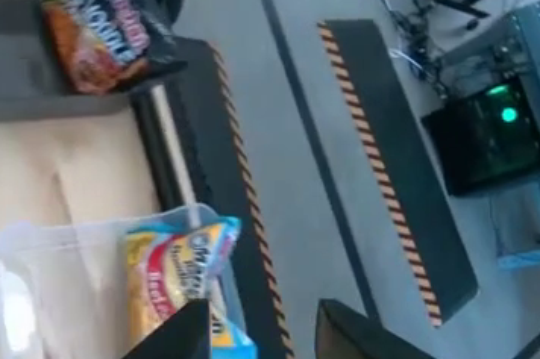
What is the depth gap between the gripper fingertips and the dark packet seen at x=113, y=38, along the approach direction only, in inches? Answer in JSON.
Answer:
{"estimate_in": 14.6}
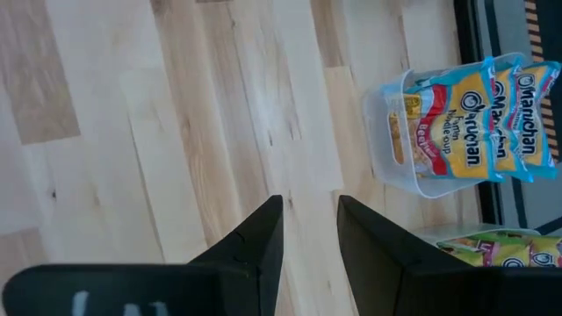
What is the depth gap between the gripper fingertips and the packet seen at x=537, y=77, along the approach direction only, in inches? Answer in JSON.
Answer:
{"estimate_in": 9.7}
